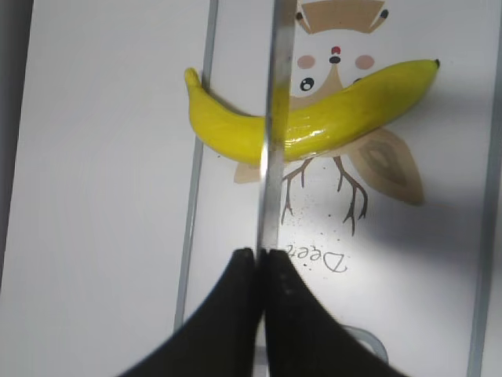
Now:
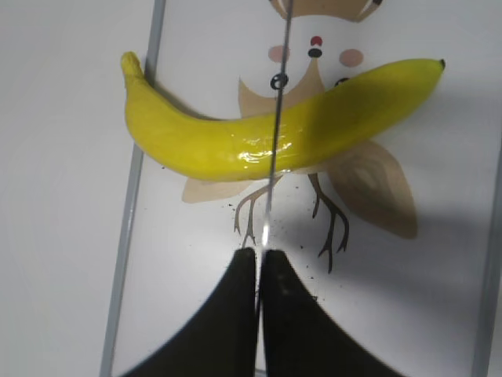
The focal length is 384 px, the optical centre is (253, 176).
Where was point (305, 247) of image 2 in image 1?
[332, 215]
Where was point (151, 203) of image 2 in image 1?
[209, 185]
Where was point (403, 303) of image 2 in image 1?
[413, 258]
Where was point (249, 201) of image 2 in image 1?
[286, 180]
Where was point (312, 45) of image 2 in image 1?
[332, 53]
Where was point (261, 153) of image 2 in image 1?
[293, 140]
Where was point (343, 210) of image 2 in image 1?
[362, 184]
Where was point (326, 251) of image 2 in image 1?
[349, 218]
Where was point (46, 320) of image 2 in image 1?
[132, 279]
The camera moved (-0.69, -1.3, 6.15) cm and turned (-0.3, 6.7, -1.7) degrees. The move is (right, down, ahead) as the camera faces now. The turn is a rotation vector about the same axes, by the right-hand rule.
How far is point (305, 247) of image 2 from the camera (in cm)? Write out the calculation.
Match in image 1: (332, 215)
Lens distortion: small
With the camera's turn undone = (332, 215) rotated by (0.3, -6.7, 1.7) degrees = (285, 214)
Parallax in y = 214 - 247 = -33 px
Pixels from centre = 214 - 176 = 38 px
Depth = (focal length * move down - pixels from centre * move ahead) / parallax = (384 * (-1.3) - 38 * 6.15) / (-33) = (-499.2 - 233.7) / (-33) = -732.9 / (-33) = 22.2 cm
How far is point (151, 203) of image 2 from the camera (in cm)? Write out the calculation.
Match in image 1: (209, 185)
Lens distortion: small
With the camera's turn undone = (209, 185) rotated by (0.3, -6.7, 1.7) degrees = (162, 181)
Parallax in y = 181 - 203 = -22 px
Pixels from centre = 181 - 176 = 5 px
Depth = (focal length * move down - pixels from centre * move ahead) / parallax = (384 * (-1.3) - 5 * 6.15) / (-22) = (-499.2 - 30.75) / (-22) = -529.95 / (-22) = 24.1 cm
